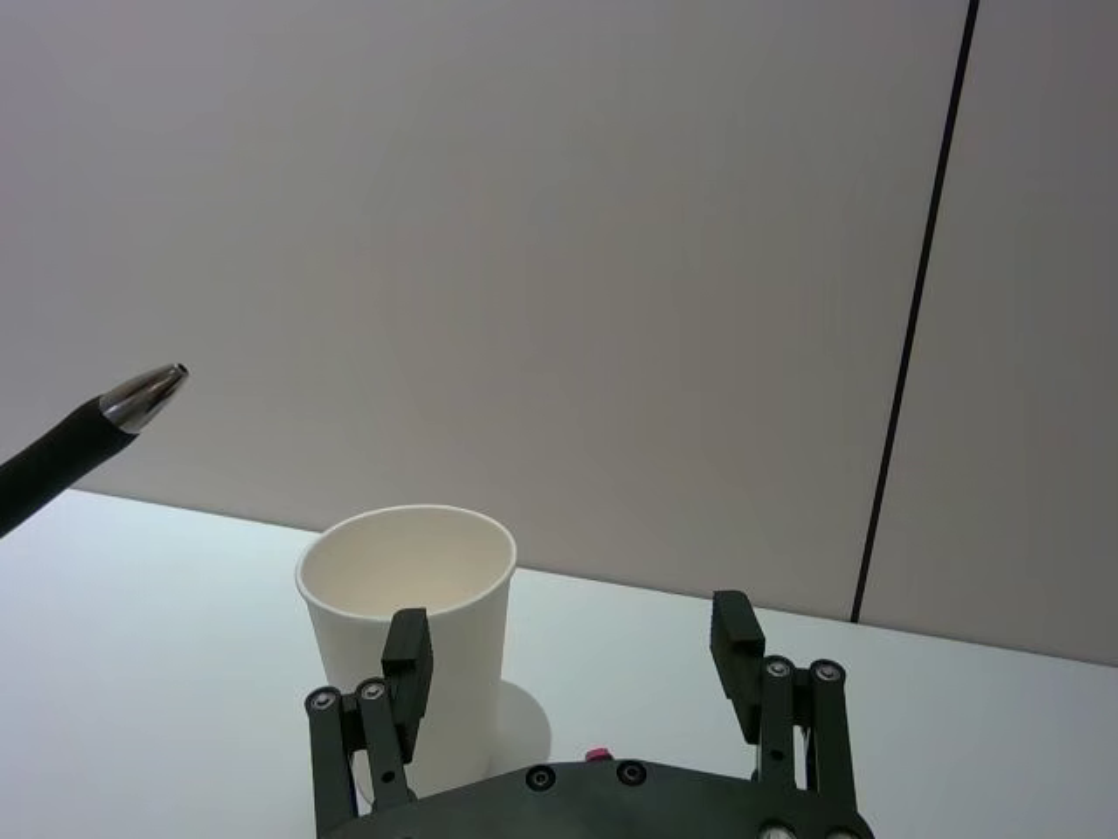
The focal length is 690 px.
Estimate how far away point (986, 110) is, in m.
0.307
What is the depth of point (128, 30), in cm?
41.1
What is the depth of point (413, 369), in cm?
44.2
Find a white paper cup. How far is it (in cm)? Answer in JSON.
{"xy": [437, 558], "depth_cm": 32.0}
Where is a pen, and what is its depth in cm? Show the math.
Pixel: (107, 423)
Edge pixels: (68, 417), (100, 462)
Size in pixels = √((100 − 68)² + (462 − 417)²) = 55 px
Physical size ≈ 1.0 cm
Depth = focal length × physical size ÷ size in pixels = 690 × 1.0 ÷ 55 = 12.5 cm
